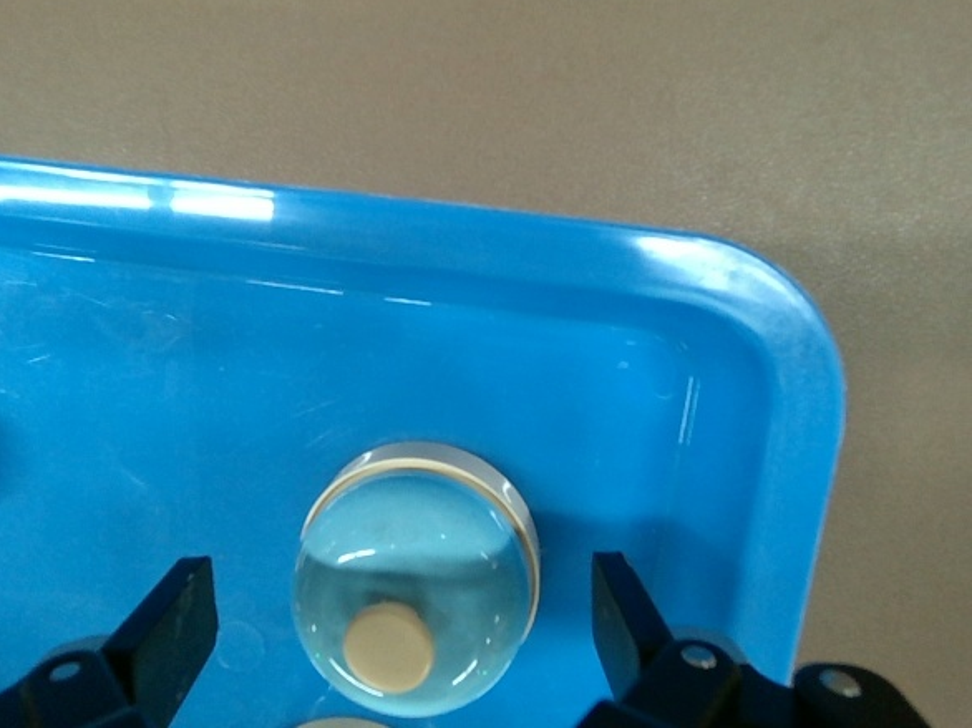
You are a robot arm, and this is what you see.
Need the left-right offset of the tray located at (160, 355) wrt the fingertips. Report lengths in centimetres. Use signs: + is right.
-6.9
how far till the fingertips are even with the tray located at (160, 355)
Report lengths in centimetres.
2.2
